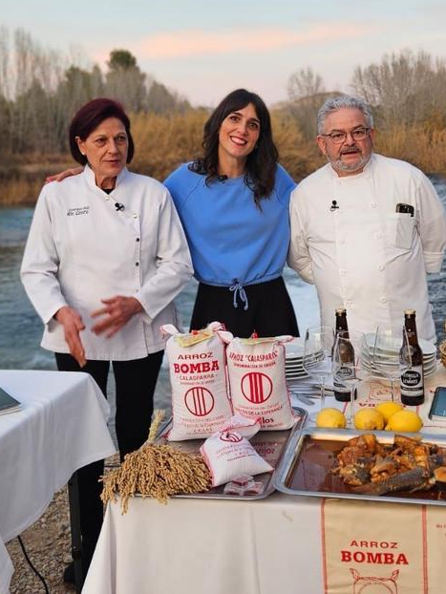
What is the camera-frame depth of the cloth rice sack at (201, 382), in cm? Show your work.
Opposite edges: (197, 331), (202, 439)
Actual size across the view ≈ 29.4 cm
Size in the image = sqrt((202 - 197)^2 + (439 - 331)^2) = 108 px
Focal length ≈ 710 px
Depth = focal length * actual size / size in the image = 710 * 29.4 / 108 = 193.3 cm
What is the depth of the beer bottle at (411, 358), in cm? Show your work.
Opposite edges: (412, 310), (411, 406)
Actual size across the view ≈ 30.5 cm
Size in the image = sqrt((412 - 411)^2 + (406 - 310)^2) = 96 px
Depth = focal length * actual size / size in the image = 710 * 30.5 / 96 = 225.6 cm
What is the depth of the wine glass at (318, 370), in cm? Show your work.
Opposite edges: (318, 328), (323, 404)
Actual size across the view ≈ 26.0 cm
Size in the image = sqrt((323 - 318)^2 + (404 - 328)^2) = 76 px
Depth = focal length * actual size / size in the image = 710 * 26.0 / 76 = 242.9 cm
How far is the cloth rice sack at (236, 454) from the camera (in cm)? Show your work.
Opposite edges: (230, 417), (248, 479)
Actual size across the view ≈ 15.6 cm
Size in the image = sqrt((248 - 230)^2 + (479 - 417)^2) = 65 px
Depth = focal length * actual size / size in the image = 710 * 15.6 / 65 = 170.4 cm
